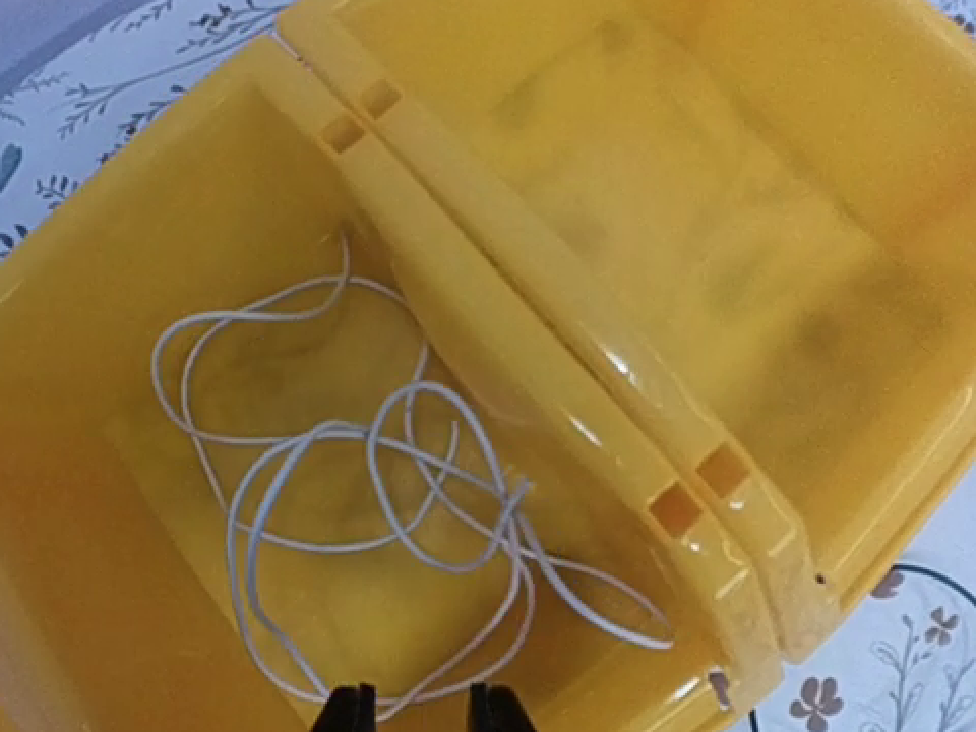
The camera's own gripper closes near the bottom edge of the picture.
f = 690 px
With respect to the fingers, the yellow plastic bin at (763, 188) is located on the right.
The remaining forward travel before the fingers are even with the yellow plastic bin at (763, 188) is 12.7 cm.
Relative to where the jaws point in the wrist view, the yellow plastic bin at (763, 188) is 5.5 cm up.
